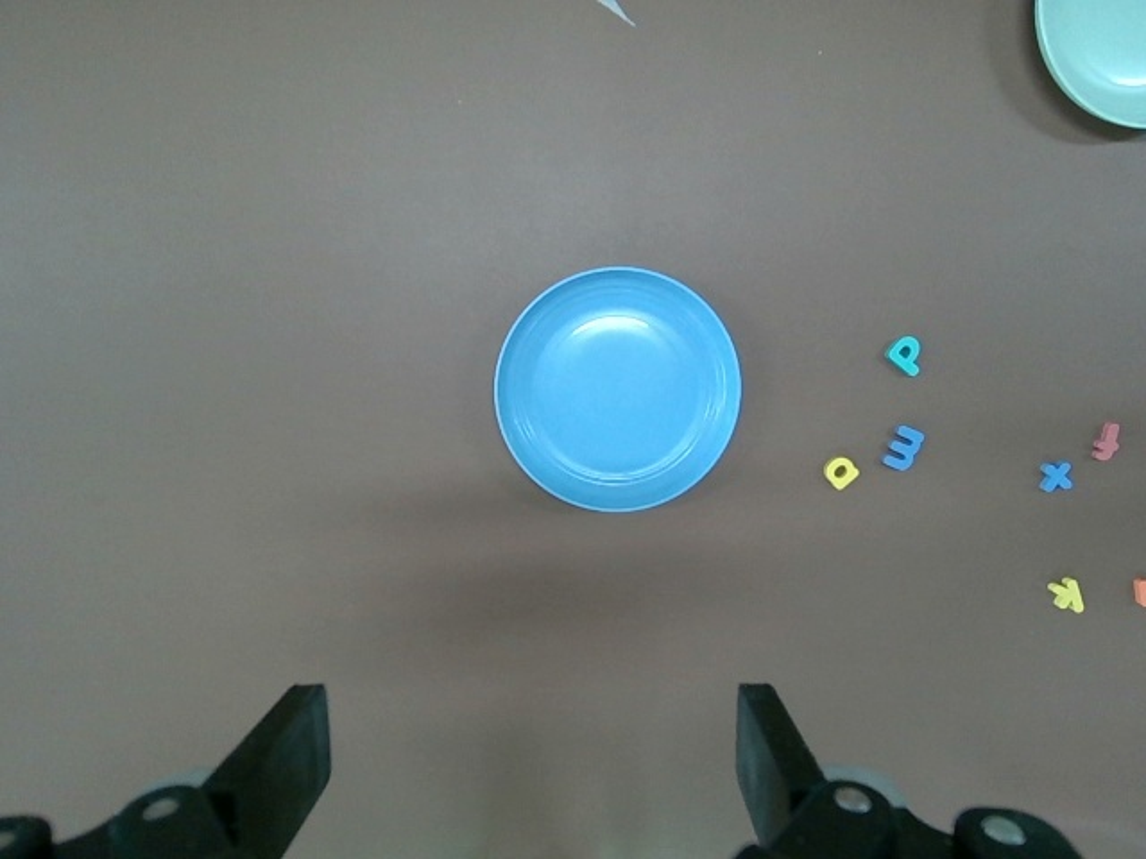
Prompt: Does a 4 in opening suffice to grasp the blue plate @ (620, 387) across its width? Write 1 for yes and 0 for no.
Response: 0

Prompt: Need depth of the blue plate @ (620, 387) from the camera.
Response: 0.573 m from the camera.

